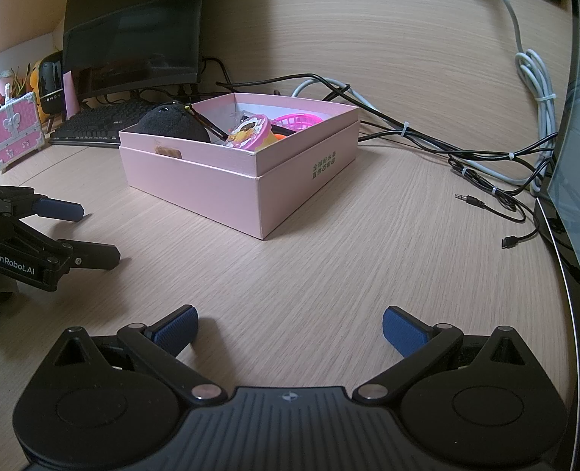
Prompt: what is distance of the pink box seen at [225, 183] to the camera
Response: 19.9 cm

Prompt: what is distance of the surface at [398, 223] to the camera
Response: 23.0 cm

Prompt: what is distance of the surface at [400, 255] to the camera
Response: 19.8 cm

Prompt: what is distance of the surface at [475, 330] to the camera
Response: 14.2 cm

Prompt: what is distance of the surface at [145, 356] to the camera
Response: 6.7 cm

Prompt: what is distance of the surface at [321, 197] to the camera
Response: 26.3 cm

